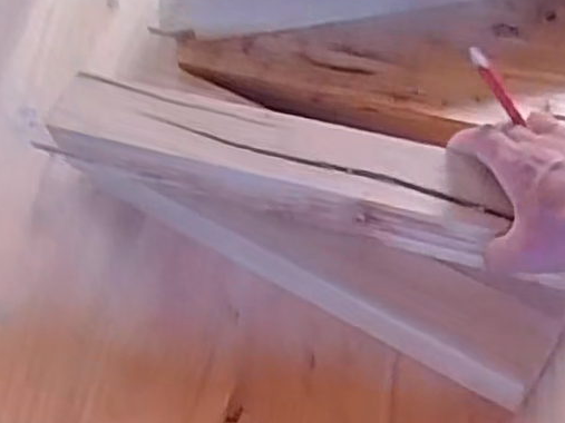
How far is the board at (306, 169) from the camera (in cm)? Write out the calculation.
Endpoints: (57, 98), (506, 221)
Real size: about 35.7 cm
Size in the image = sqrt((506 - 57)^2 + (221 - 98)^2) = 466 px
Focal length: about 810 px
Distance from the camera = focal length * real size / size in the image = 810 * 35.7 / 466 = 62.1 cm
